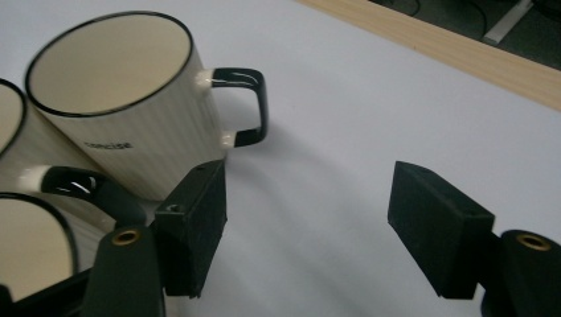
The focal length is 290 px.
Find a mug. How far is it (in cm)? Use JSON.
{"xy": [119, 82], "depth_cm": 20.1}
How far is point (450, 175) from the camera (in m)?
0.210
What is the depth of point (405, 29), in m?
0.340
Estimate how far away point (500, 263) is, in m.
0.062
